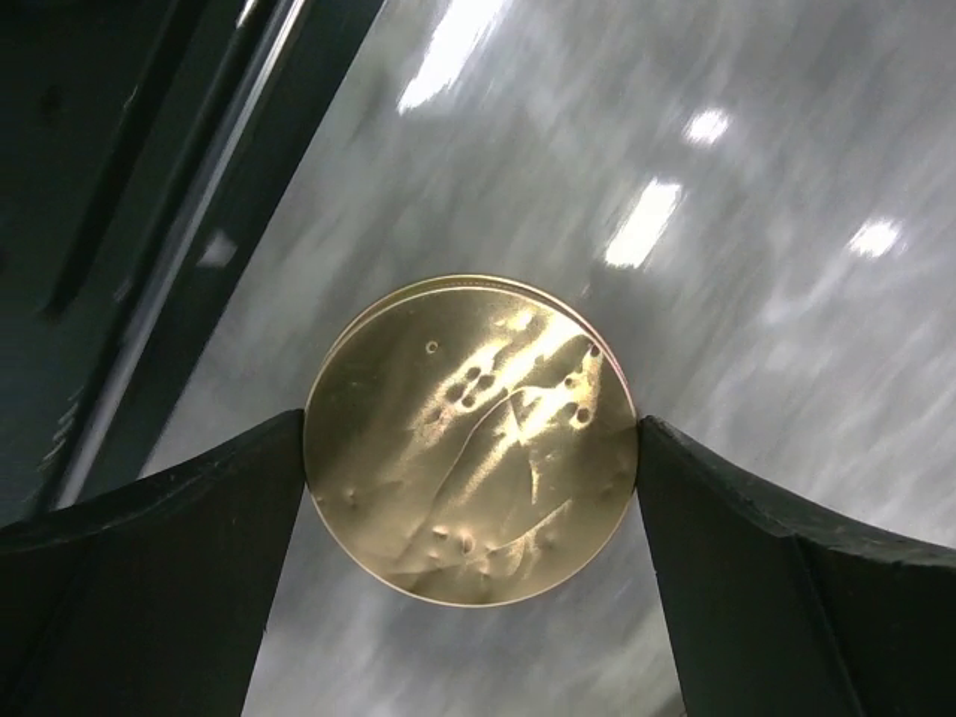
**How far are the tips of the gripper jaws from the round gold lid at pixel column 472, row 436 (centimetres)? Number only.**
1.2

